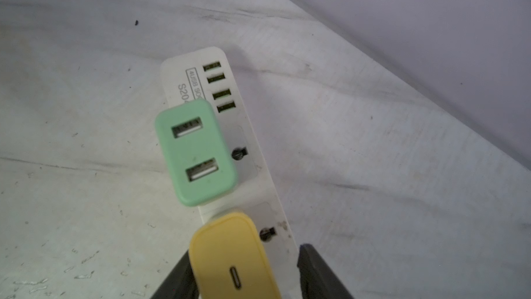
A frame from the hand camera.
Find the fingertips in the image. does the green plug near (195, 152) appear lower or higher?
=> higher
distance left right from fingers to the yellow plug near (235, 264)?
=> left 0.6 cm
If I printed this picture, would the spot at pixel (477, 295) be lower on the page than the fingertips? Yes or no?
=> yes
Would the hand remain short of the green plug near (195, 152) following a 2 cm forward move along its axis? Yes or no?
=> no
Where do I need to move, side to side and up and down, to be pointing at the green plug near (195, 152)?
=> left 2.3 cm and up 4.9 cm
